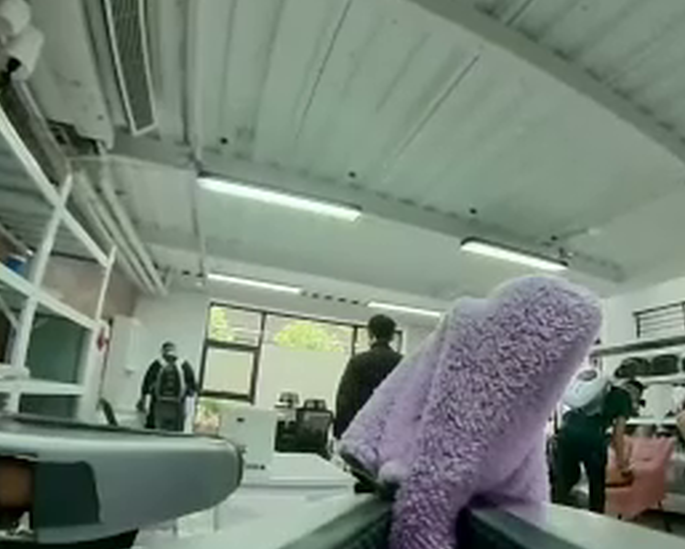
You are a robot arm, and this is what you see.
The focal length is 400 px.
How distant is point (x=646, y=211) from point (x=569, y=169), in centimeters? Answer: 113.2 centimeters
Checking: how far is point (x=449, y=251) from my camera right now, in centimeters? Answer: 455.9 centimeters
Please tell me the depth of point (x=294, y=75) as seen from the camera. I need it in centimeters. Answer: 247.1 centimeters
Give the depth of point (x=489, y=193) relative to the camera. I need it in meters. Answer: 3.390 meters
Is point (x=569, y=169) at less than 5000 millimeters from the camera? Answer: yep
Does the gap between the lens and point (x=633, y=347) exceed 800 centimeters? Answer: nope
